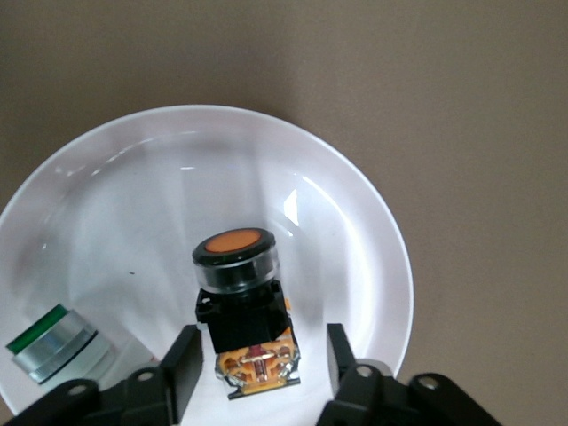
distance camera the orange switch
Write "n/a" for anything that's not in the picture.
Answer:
0.133 m
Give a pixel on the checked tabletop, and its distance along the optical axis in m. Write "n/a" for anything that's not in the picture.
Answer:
n/a
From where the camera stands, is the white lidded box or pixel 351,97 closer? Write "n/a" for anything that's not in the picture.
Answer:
n/a
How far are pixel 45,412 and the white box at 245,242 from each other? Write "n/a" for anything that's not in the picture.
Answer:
n/a
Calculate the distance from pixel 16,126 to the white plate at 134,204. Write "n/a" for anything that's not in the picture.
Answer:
0.058 m
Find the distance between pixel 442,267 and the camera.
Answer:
0.178 m
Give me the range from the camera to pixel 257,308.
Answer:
0.132 m
